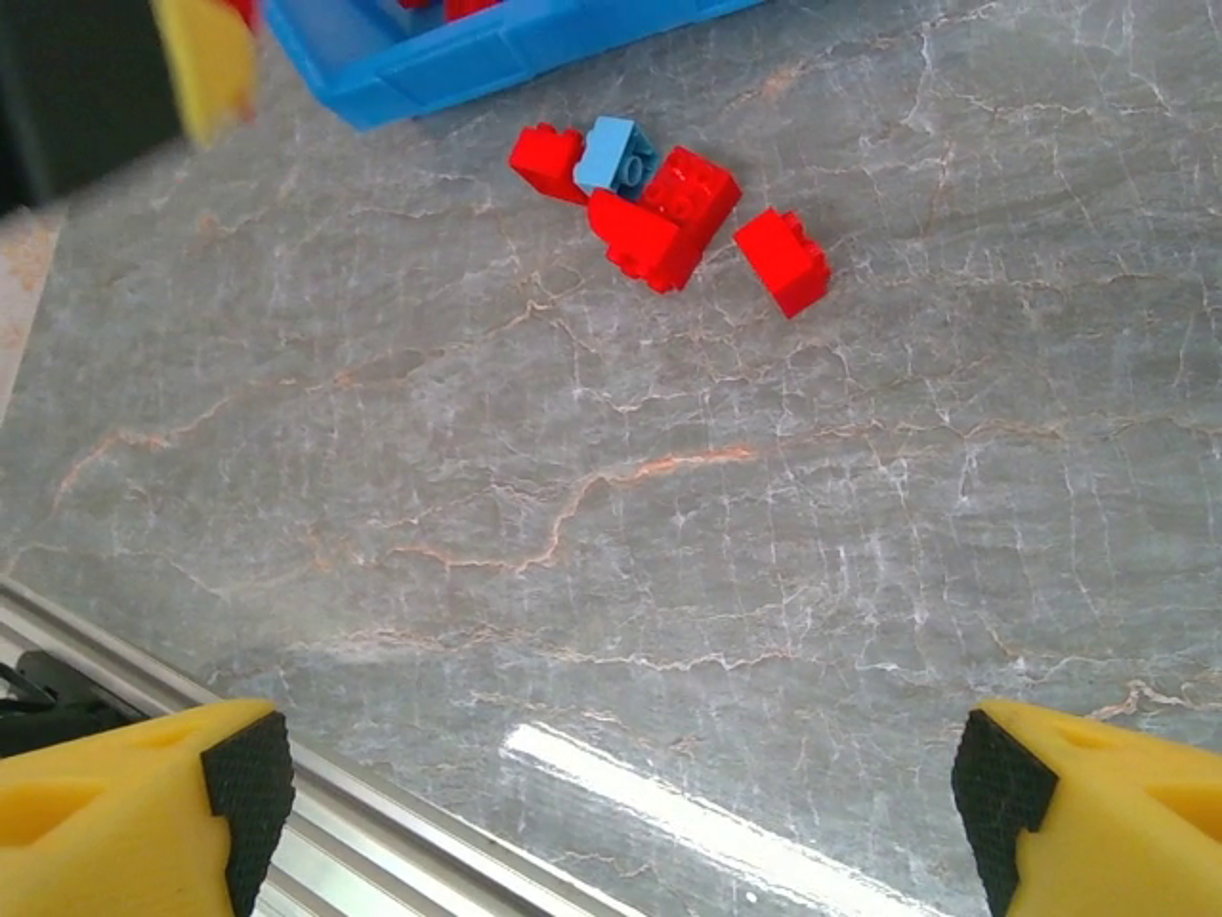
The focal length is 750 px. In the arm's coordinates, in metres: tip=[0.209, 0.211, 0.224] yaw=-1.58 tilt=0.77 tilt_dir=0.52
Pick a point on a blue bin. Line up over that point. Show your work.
Blue bin: at (379, 62)
Where the gripper would land: (869, 642)
Offset right in the picture ≈ -0.202 m
Offset up in the picture ≈ 0.273 m
Picture right, in the arm's axes = (cos(yaw), sin(yaw)) = (cos(-1.58), sin(-1.58)) = (-0.009, -1.000)
Picture up, in the arm's axes = (-sin(yaw), cos(yaw)) = (1.000, -0.009)
Move = offset right · picture right + offset up · picture up = -0.202 · (-0.009, -1.000) + 0.273 · (1.000, -0.009) = (0.275, 0.200) m
Goal = tip + move = (0.209, 0.211) + (0.275, 0.200) = (0.484, 0.411) m
Length of the move = √(0.275² + 0.200²) = 0.340 m
Lined up already (within 0.02 m)? 0.340 ≥ 0.02, so no
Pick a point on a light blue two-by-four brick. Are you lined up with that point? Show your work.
Light blue two-by-four brick: at (617, 163)
Where the gripper would land: (869, 642)
Offset right in the picture ≈ -0.086 m
Offset up in the picture ≈ 0.201 m
Picture right, in the arm's axes = (cos(yaw), sin(yaw)) = (cos(-1.58), sin(-1.58)) = (-0.009, -1.000)
Picture up, in the arm's axes = (-sin(yaw), cos(yaw)) = (1.000, -0.009)
Move = offset right · picture right + offset up · picture up = -0.086 · (-0.009, -1.000) + 0.201 · (1.000, -0.009) = (0.202, 0.084) m
Goal = tip + move = (0.209, 0.211) + (0.202, 0.084) = (0.411, 0.295) m
Length of the move = √(0.202² + 0.084²) = 0.219 m
Lined up (within 0.02 m)? 0.219 ≥ 0.02, so no
